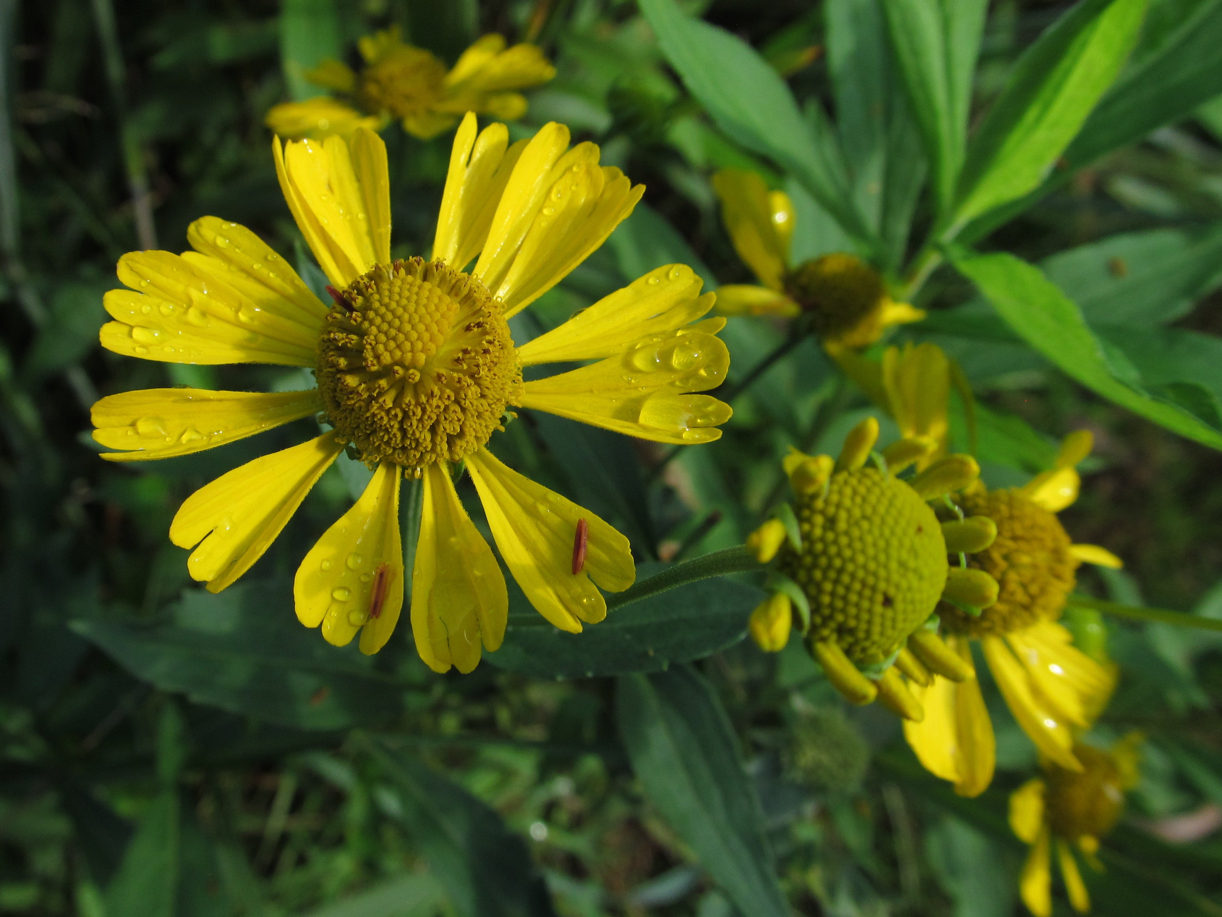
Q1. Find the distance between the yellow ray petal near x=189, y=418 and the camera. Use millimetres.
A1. 69mm

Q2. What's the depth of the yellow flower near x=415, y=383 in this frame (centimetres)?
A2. 7.0cm

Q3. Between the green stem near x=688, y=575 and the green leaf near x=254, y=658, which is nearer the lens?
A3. the green stem

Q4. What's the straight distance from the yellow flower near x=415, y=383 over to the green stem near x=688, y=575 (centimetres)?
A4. 2.2cm

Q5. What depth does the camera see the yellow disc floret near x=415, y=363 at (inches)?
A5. 2.8in

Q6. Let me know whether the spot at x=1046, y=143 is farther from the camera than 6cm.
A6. yes

